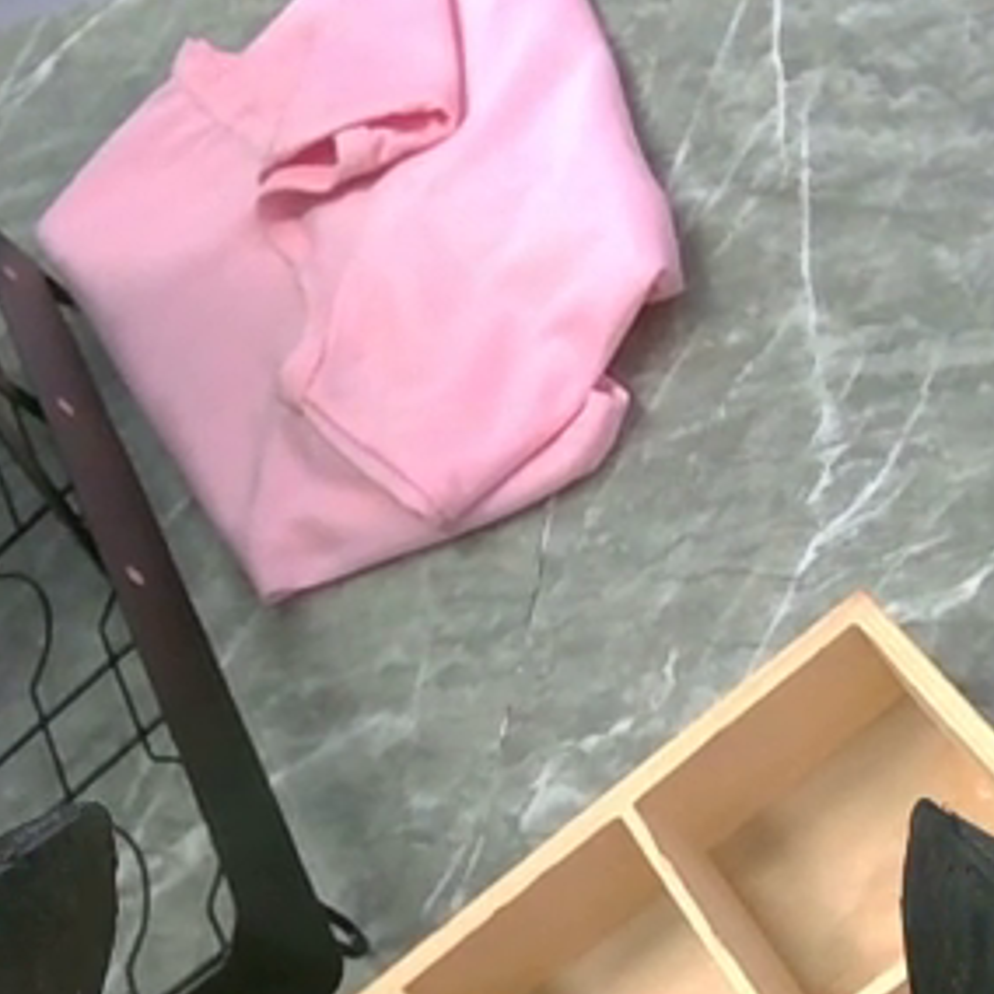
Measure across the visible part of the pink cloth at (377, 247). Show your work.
Physical size ~ 22.3 cm
Endpoints: (140, 397), (620, 95)
Size in pixels = sqrt((620 - 140)**2 + (397 - 95)**2) = 567 px
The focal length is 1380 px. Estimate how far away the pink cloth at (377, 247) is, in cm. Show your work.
Distance from the camera = focal length * physical size / size in pixels = 1380 * 22.3 / 567 = 54.3 cm
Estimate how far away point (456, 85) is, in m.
0.521
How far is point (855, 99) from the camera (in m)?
0.460
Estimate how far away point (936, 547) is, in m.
0.387
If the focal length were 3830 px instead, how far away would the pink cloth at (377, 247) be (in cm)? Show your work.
Distance from the camera = focal length * physical size / size in pixels = 3830 * 22.3 / 567 = 150.6 cm
